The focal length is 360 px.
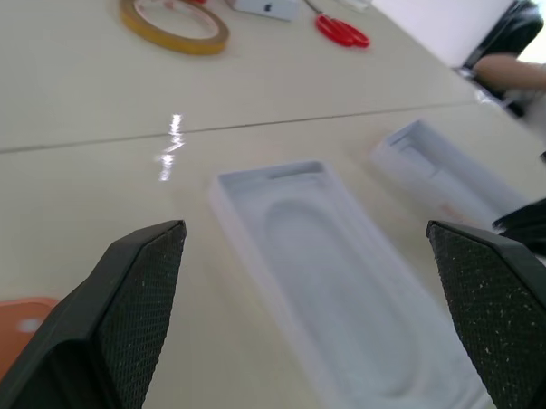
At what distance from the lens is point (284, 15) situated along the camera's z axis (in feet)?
1.67

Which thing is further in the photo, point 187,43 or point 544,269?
point 187,43

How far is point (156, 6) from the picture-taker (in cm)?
38.2

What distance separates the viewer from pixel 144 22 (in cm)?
34.3

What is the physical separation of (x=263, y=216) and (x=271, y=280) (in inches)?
1.99

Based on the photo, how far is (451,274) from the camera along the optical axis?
0.09 meters

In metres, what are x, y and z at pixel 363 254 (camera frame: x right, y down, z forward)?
(0.066, 0.037, 0.261)

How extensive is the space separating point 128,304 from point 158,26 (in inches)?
14.33

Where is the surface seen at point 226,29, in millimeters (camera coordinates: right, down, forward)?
(-52, -197, 396)

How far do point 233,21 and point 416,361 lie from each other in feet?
1.38

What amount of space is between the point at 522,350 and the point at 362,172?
0.902 feet

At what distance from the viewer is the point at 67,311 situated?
6.0 centimetres

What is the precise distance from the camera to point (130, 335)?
6.6 cm

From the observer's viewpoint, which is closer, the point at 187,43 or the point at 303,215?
the point at 303,215

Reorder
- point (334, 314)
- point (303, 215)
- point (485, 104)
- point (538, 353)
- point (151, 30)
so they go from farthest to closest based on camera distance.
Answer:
point (485, 104)
point (151, 30)
point (303, 215)
point (334, 314)
point (538, 353)

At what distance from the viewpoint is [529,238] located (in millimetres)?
186

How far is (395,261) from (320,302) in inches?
2.89

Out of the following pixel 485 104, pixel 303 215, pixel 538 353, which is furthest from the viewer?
pixel 485 104

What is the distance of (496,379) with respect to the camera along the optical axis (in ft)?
0.23

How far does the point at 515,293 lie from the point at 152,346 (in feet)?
0.24

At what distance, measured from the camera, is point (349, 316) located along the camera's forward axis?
0.22 m

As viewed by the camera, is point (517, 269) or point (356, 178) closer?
point (517, 269)

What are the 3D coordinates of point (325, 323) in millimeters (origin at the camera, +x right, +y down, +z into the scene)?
(31, 71, 212)
